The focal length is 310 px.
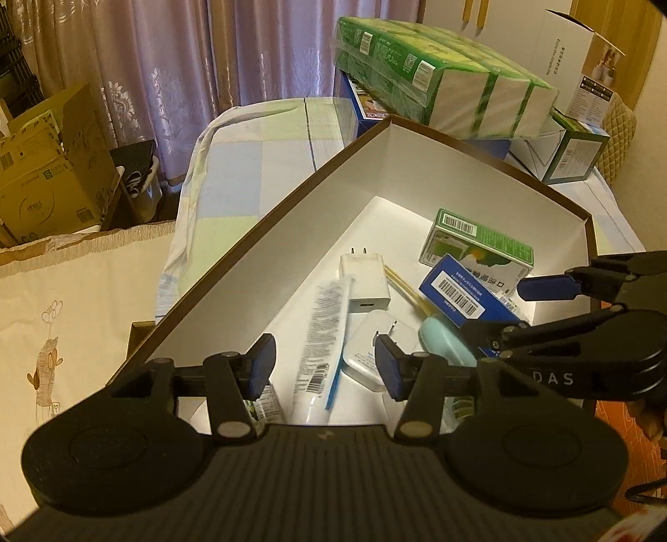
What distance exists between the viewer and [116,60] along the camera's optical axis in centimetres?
89.1

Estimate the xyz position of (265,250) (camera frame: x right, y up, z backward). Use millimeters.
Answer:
(-41, 10, -206)

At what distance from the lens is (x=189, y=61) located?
3.397 ft

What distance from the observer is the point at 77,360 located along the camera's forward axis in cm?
47.6

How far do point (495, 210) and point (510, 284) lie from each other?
0.266ft

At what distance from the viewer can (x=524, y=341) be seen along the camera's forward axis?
130 mm

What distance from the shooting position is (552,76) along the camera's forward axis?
0.369m

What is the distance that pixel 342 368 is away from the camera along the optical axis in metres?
0.244

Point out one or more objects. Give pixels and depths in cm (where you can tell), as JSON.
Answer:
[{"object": "small bottle", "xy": [263, 407]}, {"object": "open cardboard box", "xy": [292, 234], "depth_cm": 23.2}, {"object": "green carton", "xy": [479, 245], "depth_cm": 27.2}, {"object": "tube", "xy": [323, 334], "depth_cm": 24.8}, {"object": "plug adapter", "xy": [361, 347], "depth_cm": 23.7}, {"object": "white charger", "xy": [366, 284], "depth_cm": 27.5}]

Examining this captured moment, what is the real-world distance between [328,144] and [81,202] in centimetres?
74.7

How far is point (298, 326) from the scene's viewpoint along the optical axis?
27.4 cm

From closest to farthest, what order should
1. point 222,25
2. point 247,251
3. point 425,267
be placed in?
point 247,251
point 425,267
point 222,25

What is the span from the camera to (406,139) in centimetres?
30.7

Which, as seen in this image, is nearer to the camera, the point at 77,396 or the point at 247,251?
the point at 247,251

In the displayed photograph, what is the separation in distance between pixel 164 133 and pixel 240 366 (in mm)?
1553

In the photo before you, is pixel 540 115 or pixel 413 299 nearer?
pixel 413 299

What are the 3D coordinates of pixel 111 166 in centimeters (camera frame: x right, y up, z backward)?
(-74.3, 34.1, -84.9)

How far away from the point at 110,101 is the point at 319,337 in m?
1.513
